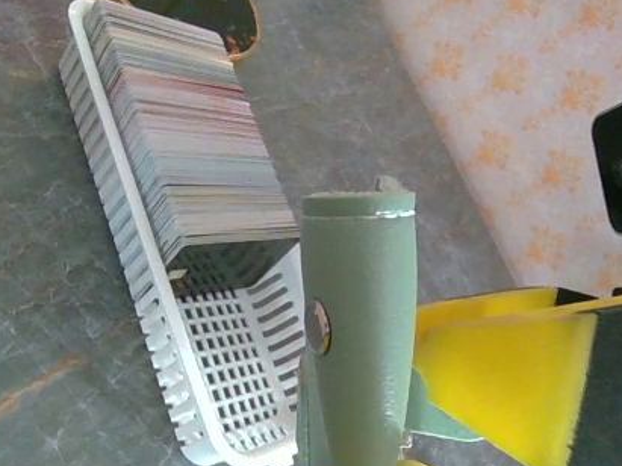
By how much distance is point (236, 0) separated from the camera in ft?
1.676

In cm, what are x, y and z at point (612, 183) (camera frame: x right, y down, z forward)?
(10.0, -1.6, 19.0)

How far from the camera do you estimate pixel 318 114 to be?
1.817 feet

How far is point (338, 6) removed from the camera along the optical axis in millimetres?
710

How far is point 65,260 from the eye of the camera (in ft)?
1.005

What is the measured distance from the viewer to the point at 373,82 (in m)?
0.675

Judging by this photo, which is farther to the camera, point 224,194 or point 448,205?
point 448,205

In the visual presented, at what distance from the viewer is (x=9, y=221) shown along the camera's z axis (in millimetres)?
297

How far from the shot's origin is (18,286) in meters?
0.284

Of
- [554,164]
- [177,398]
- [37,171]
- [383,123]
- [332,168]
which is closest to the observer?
[177,398]

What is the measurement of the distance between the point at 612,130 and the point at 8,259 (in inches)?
10.28

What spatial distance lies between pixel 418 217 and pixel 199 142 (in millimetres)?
313

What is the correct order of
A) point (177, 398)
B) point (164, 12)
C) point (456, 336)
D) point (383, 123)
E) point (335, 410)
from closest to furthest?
point (335, 410) < point (456, 336) < point (177, 398) < point (164, 12) < point (383, 123)

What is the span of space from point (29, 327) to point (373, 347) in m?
0.249

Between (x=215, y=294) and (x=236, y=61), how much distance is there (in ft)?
0.749

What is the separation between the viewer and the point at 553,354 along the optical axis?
11.3 cm

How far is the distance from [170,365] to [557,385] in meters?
0.220

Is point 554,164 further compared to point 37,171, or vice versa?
point 554,164

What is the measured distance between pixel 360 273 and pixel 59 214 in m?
0.283

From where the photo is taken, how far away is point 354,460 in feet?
0.231

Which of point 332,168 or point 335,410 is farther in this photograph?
point 332,168

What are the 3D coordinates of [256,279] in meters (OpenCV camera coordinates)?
(-0.033, 0.029, 0.371)

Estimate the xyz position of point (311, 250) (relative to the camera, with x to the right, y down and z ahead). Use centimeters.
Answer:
(0.0, 0.2, 7.3)
